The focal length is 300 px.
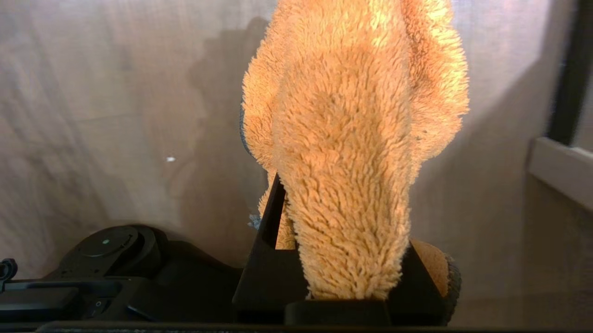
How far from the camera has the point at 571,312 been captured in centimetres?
61.5

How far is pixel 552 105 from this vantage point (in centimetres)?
44.7

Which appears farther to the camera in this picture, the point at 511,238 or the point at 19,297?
the point at 511,238

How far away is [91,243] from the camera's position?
0.458 meters

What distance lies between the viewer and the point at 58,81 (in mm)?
447

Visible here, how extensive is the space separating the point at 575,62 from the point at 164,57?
22.49 inches

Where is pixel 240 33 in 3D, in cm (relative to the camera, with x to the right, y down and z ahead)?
(-7.9, -18.3, 41.7)

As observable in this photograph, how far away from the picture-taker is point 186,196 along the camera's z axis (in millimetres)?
521

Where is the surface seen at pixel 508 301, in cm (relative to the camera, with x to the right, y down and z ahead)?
(44.1, 28.7, 60.9)

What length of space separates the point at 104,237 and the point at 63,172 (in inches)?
5.64

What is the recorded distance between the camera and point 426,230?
0.548m

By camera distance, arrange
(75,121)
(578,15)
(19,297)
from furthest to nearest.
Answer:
(75,121)
(578,15)
(19,297)

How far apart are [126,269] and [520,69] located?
25.97 inches

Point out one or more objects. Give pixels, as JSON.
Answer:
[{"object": "cloth", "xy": [352, 139]}]

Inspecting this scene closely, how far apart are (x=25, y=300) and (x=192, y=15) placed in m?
0.408

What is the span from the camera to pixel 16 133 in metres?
0.481

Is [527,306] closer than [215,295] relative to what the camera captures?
No

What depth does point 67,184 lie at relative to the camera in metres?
0.515
